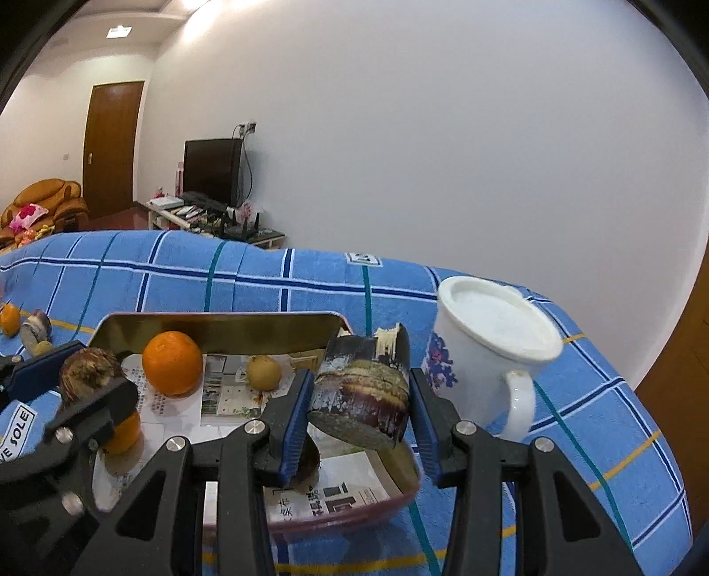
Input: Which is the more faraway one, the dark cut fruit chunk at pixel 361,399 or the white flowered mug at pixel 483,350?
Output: white flowered mug
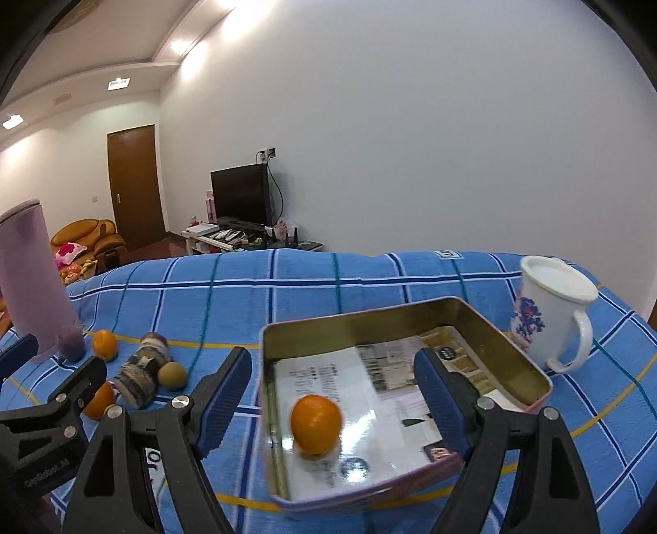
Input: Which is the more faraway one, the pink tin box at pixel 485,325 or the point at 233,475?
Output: pink tin box at pixel 485,325
